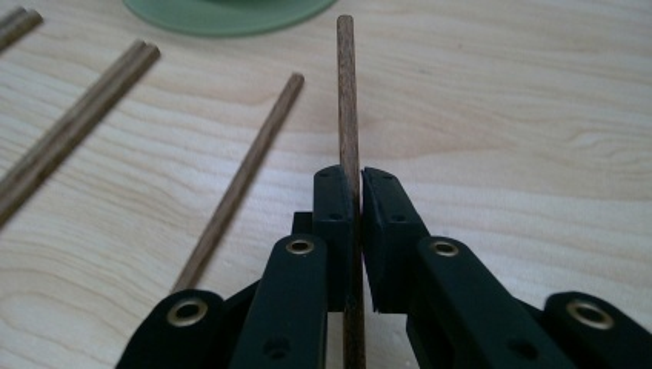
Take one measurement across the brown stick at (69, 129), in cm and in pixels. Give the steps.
Real size: about 1.4 cm
Edge pixels: (59, 120), (80, 140)
Apparent size = sqrt((80 - 59)^2 + (140 - 120)^2) = 29 px
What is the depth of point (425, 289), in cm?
6.7
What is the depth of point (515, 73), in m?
0.187
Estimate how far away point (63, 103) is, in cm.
16.9
